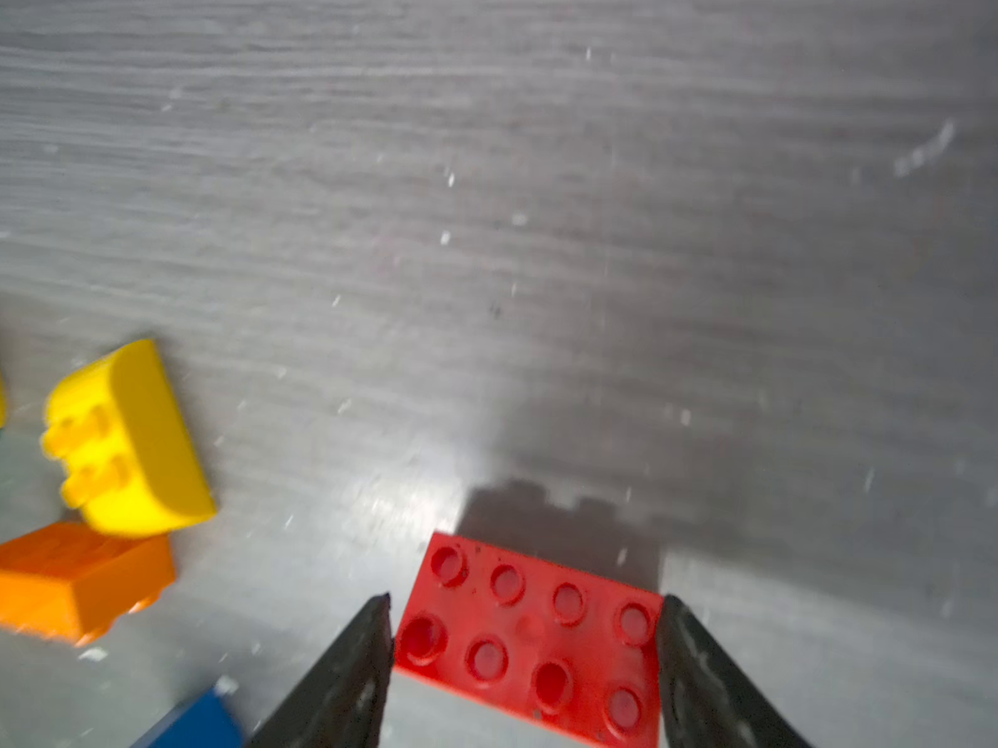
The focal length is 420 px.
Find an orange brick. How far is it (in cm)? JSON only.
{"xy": [52, 584], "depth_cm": 13.6}
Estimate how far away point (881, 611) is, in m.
0.104
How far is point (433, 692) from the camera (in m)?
0.142
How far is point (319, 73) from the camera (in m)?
0.120
